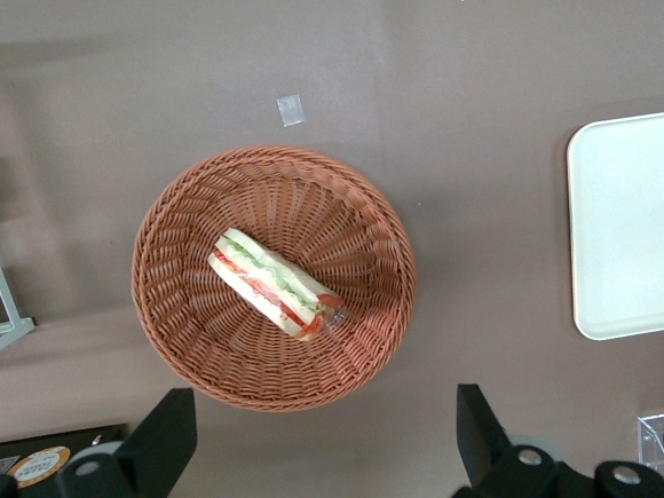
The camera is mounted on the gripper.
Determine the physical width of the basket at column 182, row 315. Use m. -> 0.296
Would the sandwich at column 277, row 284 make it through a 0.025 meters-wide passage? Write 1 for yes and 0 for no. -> 0
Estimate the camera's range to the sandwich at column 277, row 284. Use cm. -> 42.2
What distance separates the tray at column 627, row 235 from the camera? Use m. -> 0.526
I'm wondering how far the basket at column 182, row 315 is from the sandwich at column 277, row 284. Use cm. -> 15.3
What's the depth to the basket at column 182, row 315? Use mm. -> 502
